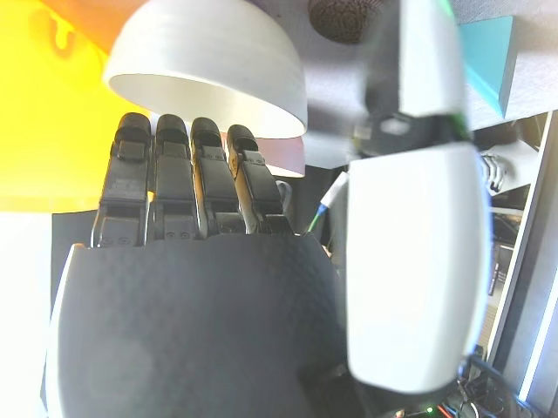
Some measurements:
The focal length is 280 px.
**Question:** Which is farther away in this picture, the spot at <295, 154> or the spot at <98, 103>?
**Answer:** spot at <295, 154>

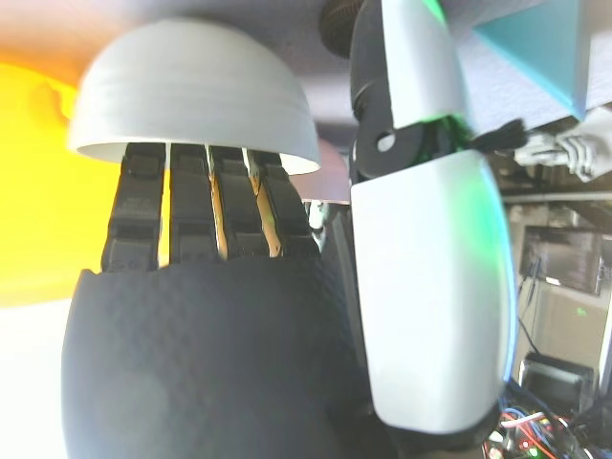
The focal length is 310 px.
**Question:** Which is farther away in this picture, the spot at <112, 174> or the spot at <123, 30>?
**Answer:** spot at <112, 174>

